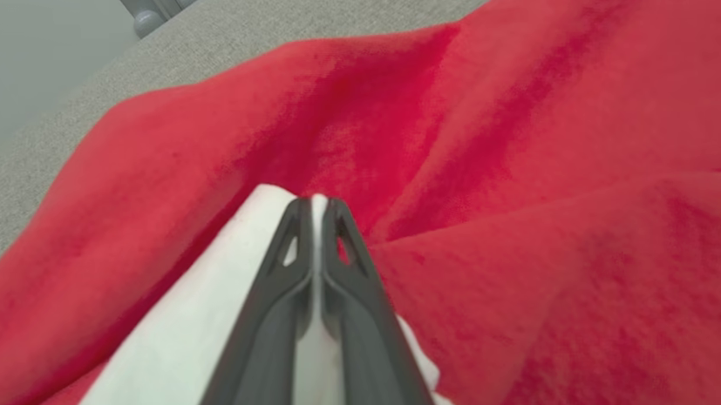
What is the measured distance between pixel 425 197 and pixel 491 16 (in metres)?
0.087

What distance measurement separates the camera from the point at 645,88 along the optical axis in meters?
0.145

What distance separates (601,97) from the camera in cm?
14.6

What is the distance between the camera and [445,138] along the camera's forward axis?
5.23 inches

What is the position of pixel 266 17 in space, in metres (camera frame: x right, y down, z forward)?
(-0.052, -0.104, 0.230)

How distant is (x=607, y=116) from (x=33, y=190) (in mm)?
257

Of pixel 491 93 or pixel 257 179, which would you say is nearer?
pixel 257 179

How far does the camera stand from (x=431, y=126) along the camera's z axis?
0.140 meters

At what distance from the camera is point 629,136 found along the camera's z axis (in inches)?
5.29

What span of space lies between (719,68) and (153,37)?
285 millimetres

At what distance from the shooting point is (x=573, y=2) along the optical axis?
15.4 centimetres

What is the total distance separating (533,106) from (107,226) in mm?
130

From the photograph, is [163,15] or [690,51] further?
[163,15]

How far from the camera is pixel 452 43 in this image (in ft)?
0.532

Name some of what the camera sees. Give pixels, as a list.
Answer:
- white sleeve fabric (166, 385)

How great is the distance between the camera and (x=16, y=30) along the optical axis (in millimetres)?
432

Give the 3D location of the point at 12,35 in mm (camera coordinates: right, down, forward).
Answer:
(-403, -195, 432)
